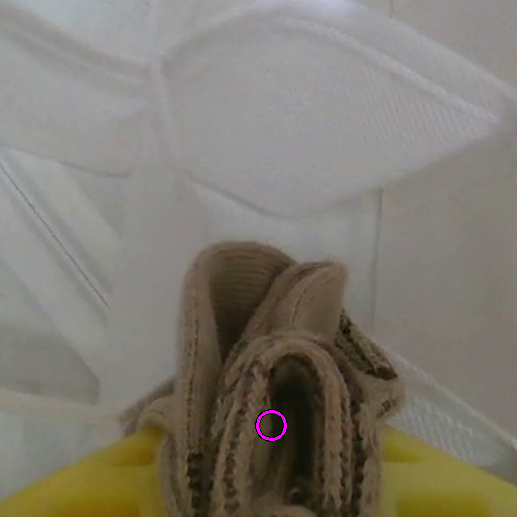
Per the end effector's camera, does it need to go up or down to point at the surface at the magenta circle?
up
